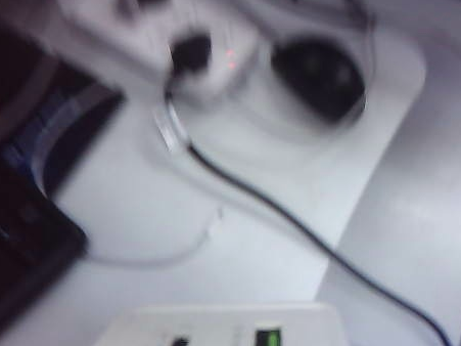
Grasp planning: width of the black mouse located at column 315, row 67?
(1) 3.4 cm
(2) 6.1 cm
(2) 6.1 cm
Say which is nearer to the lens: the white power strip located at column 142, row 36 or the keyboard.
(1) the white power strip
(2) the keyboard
(2) the keyboard
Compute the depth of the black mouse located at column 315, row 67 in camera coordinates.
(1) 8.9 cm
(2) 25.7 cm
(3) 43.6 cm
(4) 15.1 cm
(3) 43.6 cm
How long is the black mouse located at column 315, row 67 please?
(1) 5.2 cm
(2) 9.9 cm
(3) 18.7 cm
(2) 9.9 cm
